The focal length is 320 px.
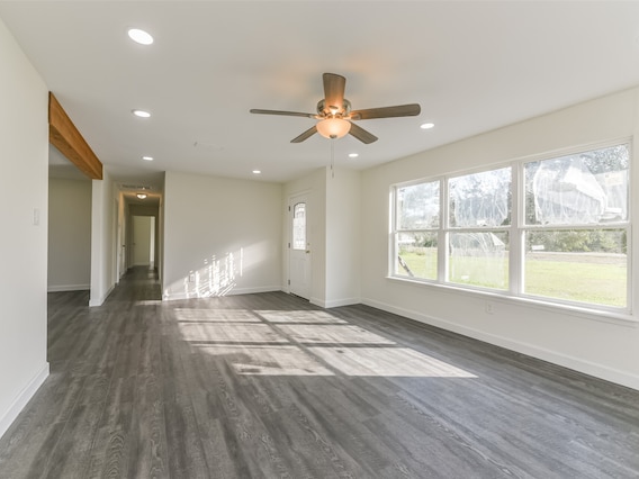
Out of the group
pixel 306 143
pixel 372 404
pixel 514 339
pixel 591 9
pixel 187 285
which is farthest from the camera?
pixel 187 285

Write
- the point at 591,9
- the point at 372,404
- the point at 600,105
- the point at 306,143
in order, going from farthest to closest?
1. the point at 306,143
2. the point at 600,105
3. the point at 372,404
4. the point at 591,9

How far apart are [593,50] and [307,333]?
12.4 feet

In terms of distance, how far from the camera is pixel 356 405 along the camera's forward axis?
2.38 m

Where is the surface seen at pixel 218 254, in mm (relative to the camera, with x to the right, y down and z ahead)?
(-2120, 320, 6638)

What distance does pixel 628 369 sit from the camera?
270 centimetres

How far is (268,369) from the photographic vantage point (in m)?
3.00

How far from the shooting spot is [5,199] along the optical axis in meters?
1.99

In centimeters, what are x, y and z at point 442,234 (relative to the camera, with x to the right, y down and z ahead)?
(177, -7, 454)

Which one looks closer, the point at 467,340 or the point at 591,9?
the point at 591,9

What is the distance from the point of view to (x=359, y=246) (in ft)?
19.7

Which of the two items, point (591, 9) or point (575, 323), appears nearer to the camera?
point (591, 9)

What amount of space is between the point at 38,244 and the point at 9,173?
749mm

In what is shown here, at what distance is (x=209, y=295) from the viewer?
21.4 feet

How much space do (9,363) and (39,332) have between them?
62 cm

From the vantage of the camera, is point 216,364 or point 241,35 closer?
point 241,35

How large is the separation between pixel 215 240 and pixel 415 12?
5664 millimetres

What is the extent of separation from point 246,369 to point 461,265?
3.05m

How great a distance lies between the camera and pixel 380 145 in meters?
4.33

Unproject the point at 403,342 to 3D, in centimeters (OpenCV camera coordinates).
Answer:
(101, 124, 380)

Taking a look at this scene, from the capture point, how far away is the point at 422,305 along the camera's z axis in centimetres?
471

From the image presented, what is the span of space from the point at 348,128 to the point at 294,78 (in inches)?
22.9

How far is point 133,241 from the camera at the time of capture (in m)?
12.8
